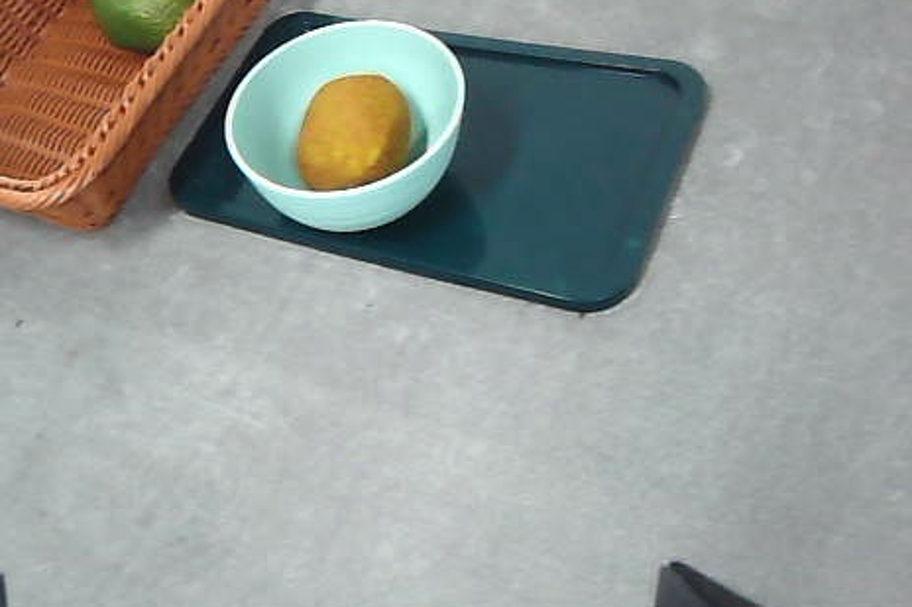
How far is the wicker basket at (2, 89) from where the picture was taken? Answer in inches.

23.0 in

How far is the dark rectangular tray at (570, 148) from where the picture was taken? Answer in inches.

18.3 in

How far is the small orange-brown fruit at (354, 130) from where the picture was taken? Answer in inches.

17.4 in

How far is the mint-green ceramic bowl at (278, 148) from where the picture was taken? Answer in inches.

18.8 in

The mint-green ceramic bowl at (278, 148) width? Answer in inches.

4.7 in

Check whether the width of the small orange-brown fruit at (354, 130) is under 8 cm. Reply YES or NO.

YES

